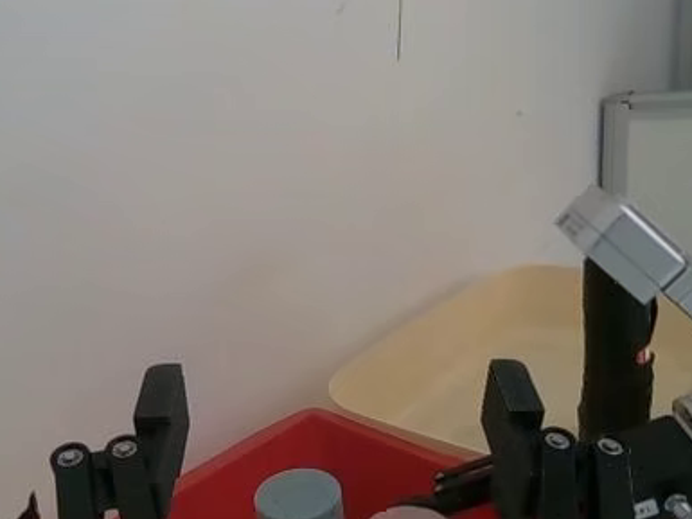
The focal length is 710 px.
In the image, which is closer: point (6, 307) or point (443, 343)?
point (6, 307)

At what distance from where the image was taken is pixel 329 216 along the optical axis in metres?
0.596

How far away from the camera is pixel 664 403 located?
0.611 meters

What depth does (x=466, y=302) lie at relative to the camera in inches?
27.58

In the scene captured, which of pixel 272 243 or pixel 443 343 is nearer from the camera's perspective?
pixel 272 243

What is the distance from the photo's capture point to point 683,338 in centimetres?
66.6

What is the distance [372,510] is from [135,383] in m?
0.186

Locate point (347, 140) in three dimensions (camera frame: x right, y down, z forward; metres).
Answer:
(0.001, -0.098, 0.603)

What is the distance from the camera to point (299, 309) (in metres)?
0.583

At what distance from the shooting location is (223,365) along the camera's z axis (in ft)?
1.733

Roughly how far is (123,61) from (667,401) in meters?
0.513

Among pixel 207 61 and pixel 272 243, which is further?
pixel 272 243

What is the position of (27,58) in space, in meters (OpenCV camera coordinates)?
(-0.175, -0.111, 0.395)

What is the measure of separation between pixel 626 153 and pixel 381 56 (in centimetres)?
47.7

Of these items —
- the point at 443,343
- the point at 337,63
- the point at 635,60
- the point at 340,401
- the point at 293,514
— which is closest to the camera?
the point at 293,514

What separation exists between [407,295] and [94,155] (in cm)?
35.2

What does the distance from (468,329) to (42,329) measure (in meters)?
0.417

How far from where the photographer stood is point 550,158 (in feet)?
2.884

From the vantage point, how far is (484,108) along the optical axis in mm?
755

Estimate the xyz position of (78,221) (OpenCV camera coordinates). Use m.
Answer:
(-0.162, -0.023, 0.428)

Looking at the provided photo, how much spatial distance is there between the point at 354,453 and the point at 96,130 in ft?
0.888

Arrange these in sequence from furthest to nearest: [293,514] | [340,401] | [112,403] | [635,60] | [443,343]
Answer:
[635,60]
[443,343]
[340,401]
[112,403]
[293,514]

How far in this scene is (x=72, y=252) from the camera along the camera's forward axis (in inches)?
16.83
